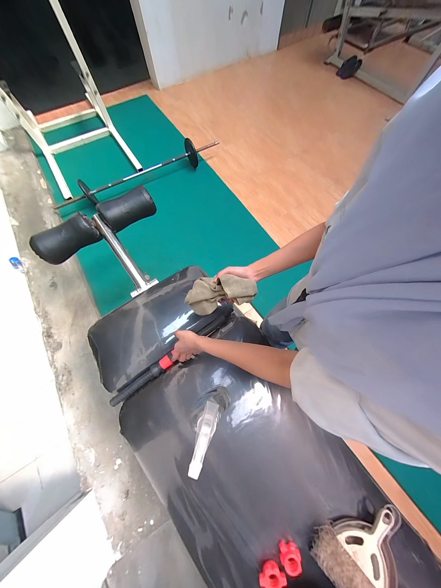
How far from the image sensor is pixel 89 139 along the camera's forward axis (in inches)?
69.49

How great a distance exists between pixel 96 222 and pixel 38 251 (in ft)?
0.793

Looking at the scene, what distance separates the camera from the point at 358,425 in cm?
19.0

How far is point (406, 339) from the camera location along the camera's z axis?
137mm

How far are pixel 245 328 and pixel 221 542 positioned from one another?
50.8 cm

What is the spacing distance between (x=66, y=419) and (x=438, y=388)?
1.421 metres

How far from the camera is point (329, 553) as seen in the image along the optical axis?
14.41 inches

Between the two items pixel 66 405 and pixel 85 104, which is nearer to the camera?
pixel 66 405

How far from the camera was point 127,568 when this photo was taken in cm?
83.6

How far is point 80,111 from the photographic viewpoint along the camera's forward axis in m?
1.840

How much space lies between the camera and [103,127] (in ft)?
5.885

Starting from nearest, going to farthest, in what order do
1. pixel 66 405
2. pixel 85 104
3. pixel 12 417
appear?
pixel 66 405 < pixel 12 417 < pixel 85 104

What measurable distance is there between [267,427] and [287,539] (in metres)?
0.202

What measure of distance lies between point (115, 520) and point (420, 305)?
1393 mm

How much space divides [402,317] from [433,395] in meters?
0.052

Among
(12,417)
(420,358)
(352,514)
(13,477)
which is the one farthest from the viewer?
(12,417)

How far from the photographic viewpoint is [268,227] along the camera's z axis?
5.129ft

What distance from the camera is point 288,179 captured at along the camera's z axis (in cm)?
184.0

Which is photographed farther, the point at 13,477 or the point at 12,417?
the point at 12,417

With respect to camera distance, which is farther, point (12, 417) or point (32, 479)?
point (12, 417)

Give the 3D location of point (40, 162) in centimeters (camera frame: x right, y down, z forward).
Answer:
(-157.0, -114.2, 163.7)

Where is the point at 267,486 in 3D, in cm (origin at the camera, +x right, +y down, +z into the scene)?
(11.0, 44.9, 43.9)

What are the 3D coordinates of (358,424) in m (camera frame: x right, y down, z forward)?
(0.139, 0.131, 0.189)
